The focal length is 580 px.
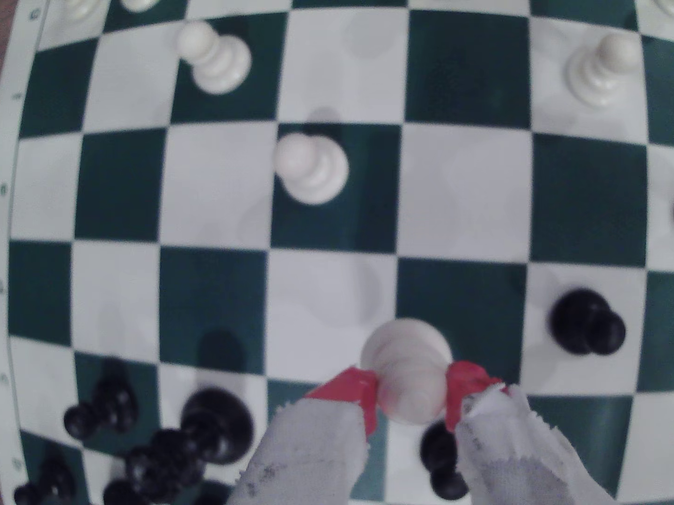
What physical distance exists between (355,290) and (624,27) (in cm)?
11.9

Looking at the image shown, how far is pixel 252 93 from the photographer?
170 mm

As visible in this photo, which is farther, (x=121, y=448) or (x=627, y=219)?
(x=121, y=448)

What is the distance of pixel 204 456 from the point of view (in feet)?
0.462

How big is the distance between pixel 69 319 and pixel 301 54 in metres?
0.119

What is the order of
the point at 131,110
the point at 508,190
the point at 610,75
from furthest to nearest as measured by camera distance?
the point at 131,110, the point at 508,190, the point at 610,75

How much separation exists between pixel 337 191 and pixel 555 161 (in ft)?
0.207

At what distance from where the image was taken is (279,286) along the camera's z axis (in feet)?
0.550

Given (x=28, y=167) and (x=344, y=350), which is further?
(x=28, y=167)

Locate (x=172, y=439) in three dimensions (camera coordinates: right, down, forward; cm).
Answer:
(-4.3, 4.7, 13.5)

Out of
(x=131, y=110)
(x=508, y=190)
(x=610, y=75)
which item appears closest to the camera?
(x=610, y=75)

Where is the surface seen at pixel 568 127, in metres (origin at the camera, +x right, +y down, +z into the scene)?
(0.067, -0.037, 0.154)

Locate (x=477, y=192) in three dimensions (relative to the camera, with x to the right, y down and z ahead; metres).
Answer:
(0.039, -0.017, 0.159)

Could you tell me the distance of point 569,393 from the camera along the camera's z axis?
0.502 ft

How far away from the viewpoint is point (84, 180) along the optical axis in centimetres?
18.0

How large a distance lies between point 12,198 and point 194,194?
85mm

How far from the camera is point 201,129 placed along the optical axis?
0.567 ft

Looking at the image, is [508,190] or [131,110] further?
[131,110]

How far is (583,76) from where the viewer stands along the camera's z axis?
145 millimetres

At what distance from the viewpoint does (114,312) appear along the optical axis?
0.177 meters

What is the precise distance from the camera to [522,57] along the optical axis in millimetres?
157

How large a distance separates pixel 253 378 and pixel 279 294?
0.027m

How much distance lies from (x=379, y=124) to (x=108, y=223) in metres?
0.094
